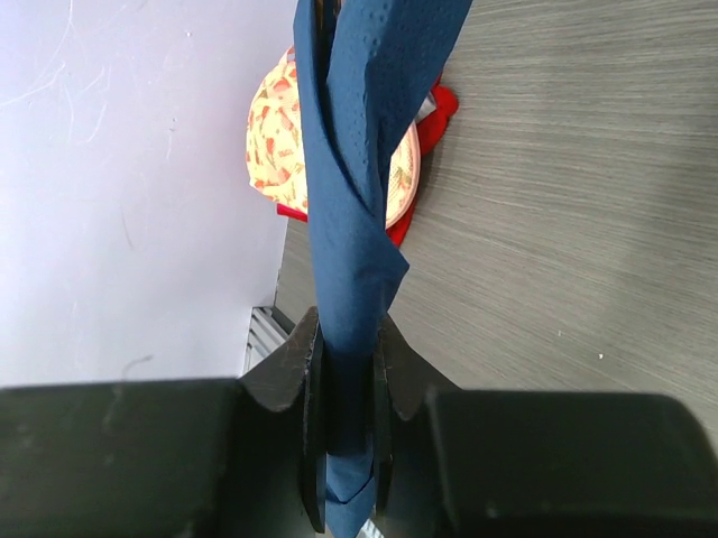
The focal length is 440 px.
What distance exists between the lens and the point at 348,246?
91 millimetres

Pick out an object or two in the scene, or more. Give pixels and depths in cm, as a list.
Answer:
- paper napkin [353, 168]: 8.5 cm

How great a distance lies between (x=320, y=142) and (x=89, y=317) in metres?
0.684

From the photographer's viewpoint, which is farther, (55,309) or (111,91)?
(55,309)

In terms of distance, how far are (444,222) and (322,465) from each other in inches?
14.26

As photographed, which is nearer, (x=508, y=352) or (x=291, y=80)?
(x=508, y=352)

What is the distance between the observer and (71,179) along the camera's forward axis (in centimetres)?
56.8

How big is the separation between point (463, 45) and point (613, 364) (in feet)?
1.022

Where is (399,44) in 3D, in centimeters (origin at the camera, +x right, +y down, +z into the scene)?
(0.6, -3.6, 7.1)

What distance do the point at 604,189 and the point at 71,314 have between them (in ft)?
2.222

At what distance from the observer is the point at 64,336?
0.628 meters

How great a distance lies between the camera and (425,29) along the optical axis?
0.071m

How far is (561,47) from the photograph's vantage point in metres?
0.338

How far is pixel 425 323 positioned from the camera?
458 millimetres

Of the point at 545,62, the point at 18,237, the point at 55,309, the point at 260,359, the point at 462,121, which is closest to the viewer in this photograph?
the point at 545,62

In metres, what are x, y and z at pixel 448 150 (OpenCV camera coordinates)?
(0.086, -0.116, 0.432)

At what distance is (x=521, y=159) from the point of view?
1.206 ft

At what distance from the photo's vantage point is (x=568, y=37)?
334 mm
